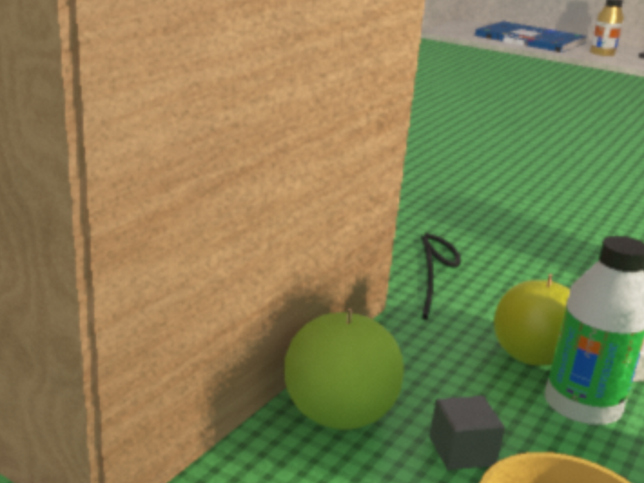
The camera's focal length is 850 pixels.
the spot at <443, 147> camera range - 1146 mm
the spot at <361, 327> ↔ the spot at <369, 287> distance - 137 mm
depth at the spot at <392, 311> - 741 mm
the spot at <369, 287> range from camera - 701 mm
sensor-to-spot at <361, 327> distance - 566 mm
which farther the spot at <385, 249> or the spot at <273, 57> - The spot at <385, 249>
